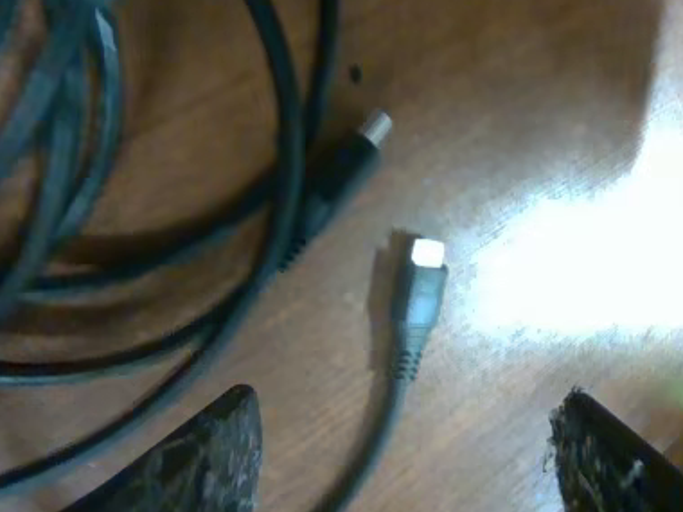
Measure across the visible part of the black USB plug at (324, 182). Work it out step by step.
Physical size ≈ 1.5 cm
Endpoints: (309, 169), (347, 202)
Apparent size = √((347 - 309)² + (202 - 169)²) = 50 px
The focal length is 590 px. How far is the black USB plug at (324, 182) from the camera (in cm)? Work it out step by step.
Distance from the camera = focal length · physical size / apparent size = 590 · 1.5 / 50 = 17.7 cm
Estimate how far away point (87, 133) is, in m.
0.150
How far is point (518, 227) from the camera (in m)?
0.205
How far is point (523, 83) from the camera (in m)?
0.200
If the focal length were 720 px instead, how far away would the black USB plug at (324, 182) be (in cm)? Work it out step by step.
Distance from the camera = focal length · physical size / apparent size = 720 · 1.5 / 50 = 21.6 cm
